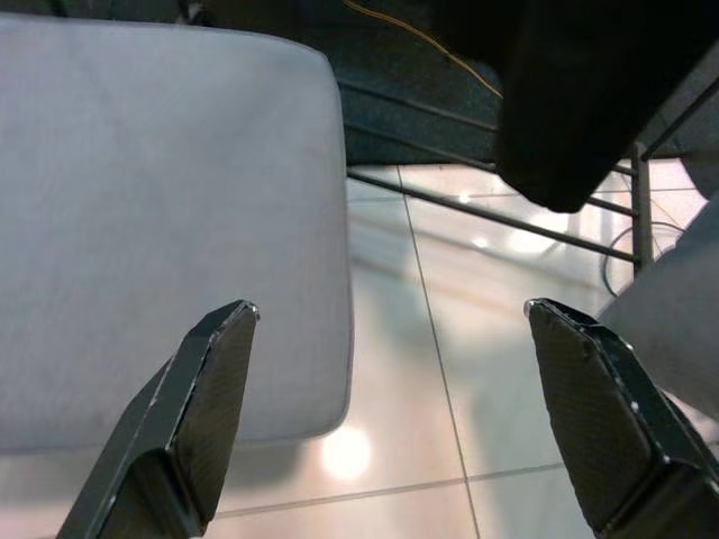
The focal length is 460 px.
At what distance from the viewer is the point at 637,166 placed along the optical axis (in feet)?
3.516

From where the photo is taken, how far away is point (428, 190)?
1022 mm

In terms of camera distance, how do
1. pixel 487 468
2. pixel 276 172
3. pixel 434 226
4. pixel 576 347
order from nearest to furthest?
pixel 576 347
pixel 276 172
pixel 487 468
pixel 434 226

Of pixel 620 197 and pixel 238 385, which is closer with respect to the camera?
pixel 238 385

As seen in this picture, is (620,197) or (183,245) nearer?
(183,245)

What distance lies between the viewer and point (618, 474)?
73 millimetres

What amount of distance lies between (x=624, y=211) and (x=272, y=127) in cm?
82.3

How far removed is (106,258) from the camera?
1.522 ft

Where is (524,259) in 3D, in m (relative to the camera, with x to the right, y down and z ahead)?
(0.342, -0.015, 0.948)

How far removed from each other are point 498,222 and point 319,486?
0.623m

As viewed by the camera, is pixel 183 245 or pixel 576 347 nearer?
pixel 576 347

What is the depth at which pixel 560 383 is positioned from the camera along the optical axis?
94 mm

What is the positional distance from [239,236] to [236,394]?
1.344 feet

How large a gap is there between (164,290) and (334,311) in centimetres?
16.7

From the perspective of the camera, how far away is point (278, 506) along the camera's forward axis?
71.6 centimetres

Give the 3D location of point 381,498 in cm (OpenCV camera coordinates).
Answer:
(3.7, 36.6, 72.8)

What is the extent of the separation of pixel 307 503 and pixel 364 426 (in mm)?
148

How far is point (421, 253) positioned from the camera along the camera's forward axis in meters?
0.940

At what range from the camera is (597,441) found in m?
0.079

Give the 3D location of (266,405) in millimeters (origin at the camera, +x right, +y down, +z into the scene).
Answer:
(-85, 129, 428)

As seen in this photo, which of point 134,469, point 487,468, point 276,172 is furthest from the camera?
point 487,468

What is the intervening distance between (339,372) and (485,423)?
0.450 metres

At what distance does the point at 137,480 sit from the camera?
0.066 m
